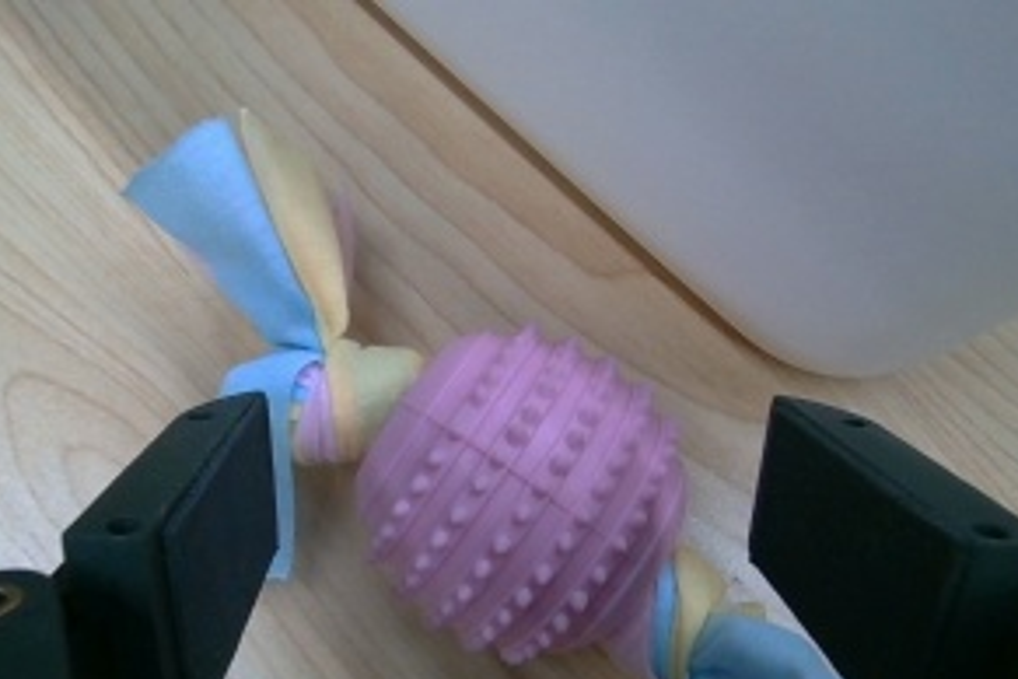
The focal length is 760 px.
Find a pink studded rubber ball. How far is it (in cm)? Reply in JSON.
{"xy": [519, 481], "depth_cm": 11.1}
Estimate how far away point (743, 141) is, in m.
0.130
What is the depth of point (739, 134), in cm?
12.9
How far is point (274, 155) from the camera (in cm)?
12.9
